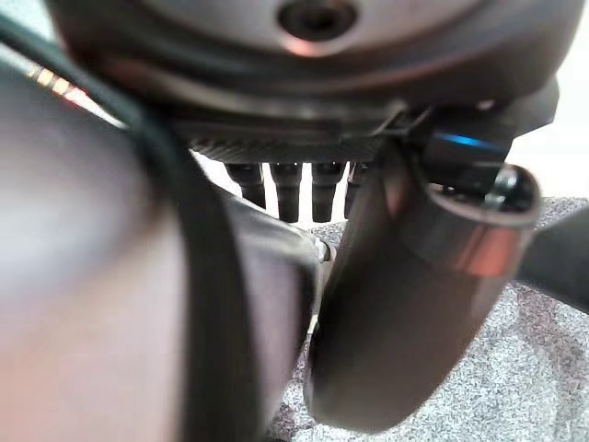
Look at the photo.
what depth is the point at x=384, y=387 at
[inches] Approximately 2.9 inches.
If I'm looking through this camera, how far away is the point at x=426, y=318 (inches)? Approximately 2.4 inches.
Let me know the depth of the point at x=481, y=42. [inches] Approximately 1.7 inches.
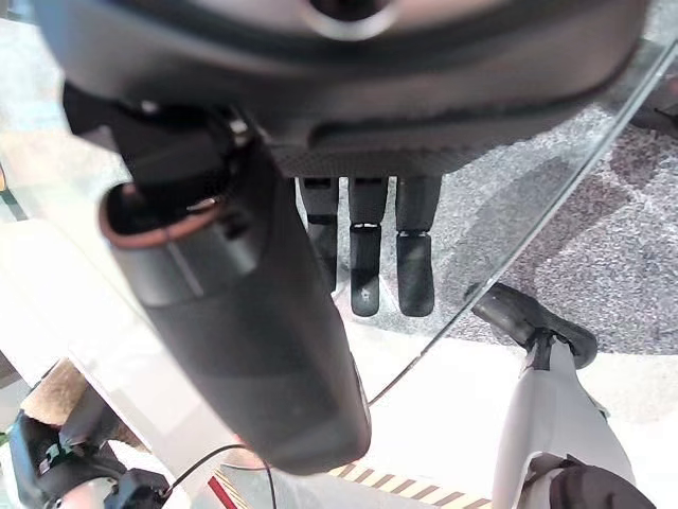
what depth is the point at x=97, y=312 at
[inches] Approximately 12.6 inches.
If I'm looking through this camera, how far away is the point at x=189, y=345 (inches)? Approximately 2.6 inches.
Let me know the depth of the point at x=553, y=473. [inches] Approximately 9.5 inches.
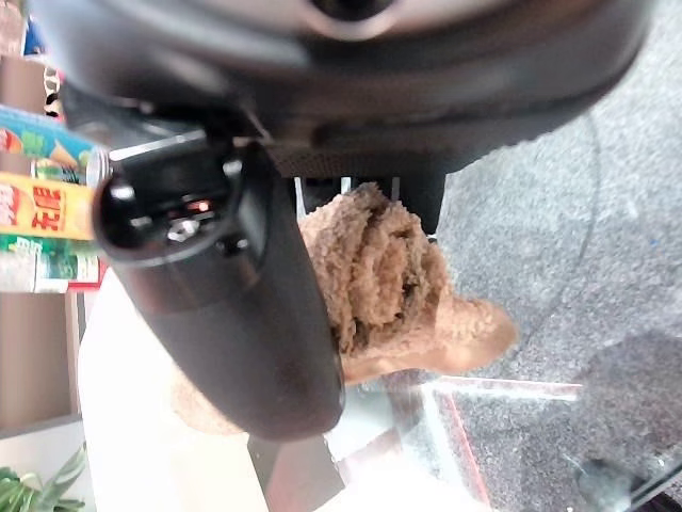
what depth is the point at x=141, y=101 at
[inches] Approximately 1.9 inches.
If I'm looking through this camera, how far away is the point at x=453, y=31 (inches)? Approximately 1.6 inches.
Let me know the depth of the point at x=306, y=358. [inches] Approximately 2.9 inches.
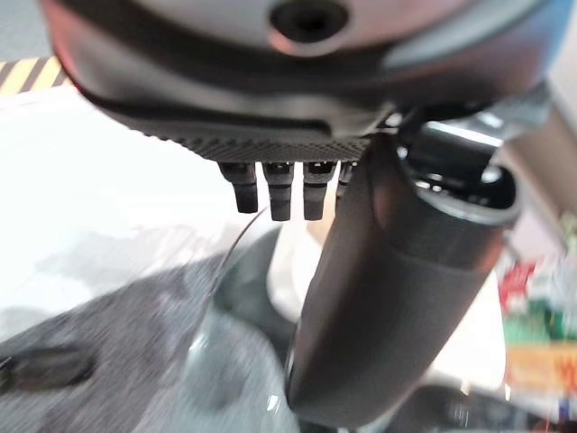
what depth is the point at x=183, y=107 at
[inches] Approximately 2.2 inches.
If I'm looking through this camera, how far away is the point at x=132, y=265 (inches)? Approximately 22.2 inches.
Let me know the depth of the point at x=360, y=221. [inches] Approximately 2.6 inches.
